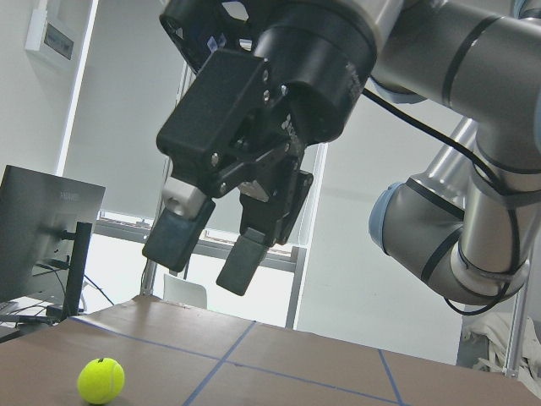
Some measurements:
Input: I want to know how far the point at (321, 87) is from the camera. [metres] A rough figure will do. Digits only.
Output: 0.24
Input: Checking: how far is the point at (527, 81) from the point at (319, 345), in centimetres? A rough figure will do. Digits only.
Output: 100
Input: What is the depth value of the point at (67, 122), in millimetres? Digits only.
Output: 2607
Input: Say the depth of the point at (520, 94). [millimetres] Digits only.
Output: 271
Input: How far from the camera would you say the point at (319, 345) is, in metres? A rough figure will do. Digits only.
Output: 1.14
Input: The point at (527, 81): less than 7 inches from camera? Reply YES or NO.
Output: NO
